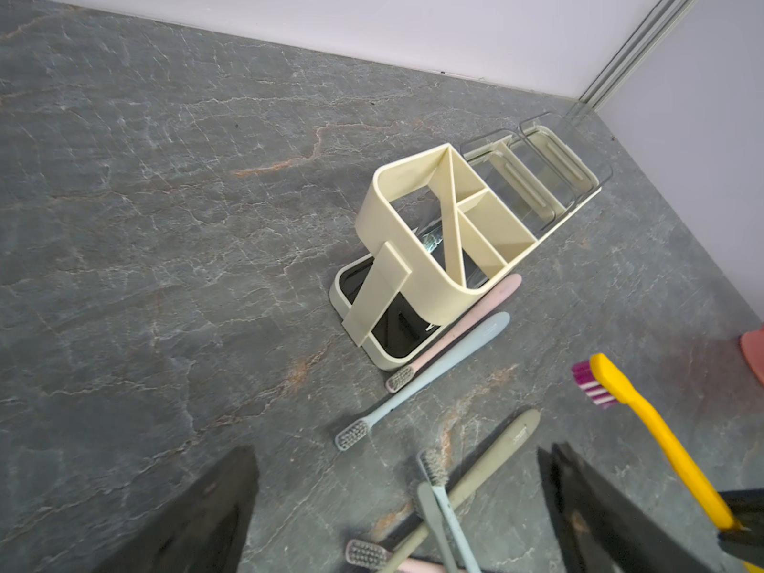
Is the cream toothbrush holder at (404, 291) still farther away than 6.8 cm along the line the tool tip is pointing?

yes

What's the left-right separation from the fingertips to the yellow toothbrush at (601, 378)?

right by 9.2 cm

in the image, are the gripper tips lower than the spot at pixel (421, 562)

no

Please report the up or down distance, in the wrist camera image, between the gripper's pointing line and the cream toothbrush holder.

up by 0.8 cm

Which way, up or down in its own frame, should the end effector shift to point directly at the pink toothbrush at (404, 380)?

down

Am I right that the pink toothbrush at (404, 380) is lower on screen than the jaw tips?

no

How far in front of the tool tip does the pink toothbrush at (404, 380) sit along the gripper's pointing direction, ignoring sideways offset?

about 11.4 cm

